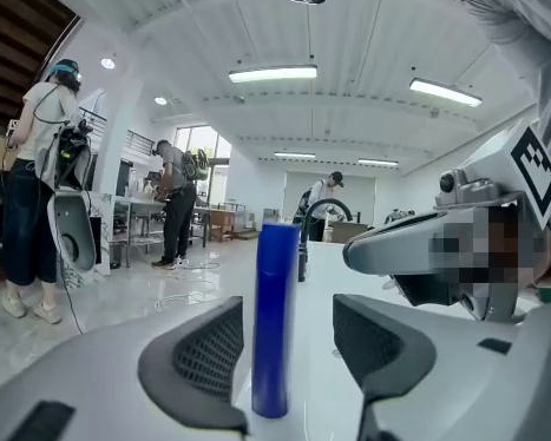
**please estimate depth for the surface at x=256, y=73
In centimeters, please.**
roughly 181 cm

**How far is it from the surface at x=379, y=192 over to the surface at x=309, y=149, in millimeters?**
roughly 2439 mm

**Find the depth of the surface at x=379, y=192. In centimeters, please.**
roughly 468 cm

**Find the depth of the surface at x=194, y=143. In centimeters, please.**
roughly 496 cm

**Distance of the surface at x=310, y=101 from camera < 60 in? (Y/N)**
N

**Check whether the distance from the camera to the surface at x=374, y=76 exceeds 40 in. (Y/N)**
Y

